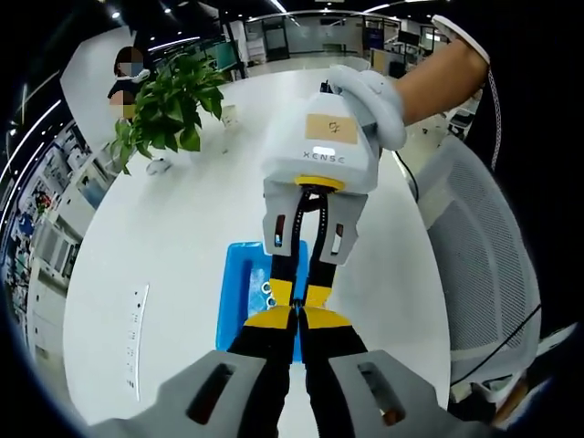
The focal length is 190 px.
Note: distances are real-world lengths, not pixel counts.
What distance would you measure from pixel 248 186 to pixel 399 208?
1.101 ft

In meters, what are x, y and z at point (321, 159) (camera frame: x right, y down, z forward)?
(0.012, -0.028, 0.086)

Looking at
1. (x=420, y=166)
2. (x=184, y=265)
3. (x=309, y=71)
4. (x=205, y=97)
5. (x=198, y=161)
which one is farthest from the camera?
(x=420, y=166)

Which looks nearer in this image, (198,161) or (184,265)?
(184,265)

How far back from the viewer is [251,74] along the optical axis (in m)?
3.63

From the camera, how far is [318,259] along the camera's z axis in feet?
0.53

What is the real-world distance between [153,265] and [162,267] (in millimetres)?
35

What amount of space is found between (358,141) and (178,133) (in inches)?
20.64

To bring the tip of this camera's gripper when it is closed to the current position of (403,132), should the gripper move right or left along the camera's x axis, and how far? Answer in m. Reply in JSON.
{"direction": "right", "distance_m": 0.056}

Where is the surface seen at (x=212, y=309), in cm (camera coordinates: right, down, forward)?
(-14.1, 15.4, 27.8)

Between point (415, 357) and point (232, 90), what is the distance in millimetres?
1514

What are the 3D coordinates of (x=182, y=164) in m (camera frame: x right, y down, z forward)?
(-0.385, -0.184, 0.553)

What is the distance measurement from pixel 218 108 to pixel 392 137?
1.831 ft

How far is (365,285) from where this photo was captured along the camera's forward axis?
0.908 feet

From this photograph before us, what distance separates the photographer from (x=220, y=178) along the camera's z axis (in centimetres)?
47.1

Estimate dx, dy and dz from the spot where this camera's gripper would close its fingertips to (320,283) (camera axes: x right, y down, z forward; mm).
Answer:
(18, -3, 45)

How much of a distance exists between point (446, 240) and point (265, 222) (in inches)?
15.00

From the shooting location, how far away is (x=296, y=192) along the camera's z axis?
15.4 cm

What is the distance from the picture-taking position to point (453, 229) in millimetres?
297

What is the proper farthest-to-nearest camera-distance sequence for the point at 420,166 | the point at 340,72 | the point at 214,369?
the point at 420,166 → the point at 340,72 → the point at 214,369

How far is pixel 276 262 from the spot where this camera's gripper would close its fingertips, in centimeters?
5.6

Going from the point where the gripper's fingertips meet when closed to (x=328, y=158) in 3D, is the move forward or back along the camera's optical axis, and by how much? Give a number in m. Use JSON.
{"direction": "back", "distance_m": 0.030}

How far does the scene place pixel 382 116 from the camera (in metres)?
0.08

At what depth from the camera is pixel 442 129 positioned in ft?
5.94

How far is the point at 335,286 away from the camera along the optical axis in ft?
0.93

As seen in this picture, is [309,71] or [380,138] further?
[309,71]
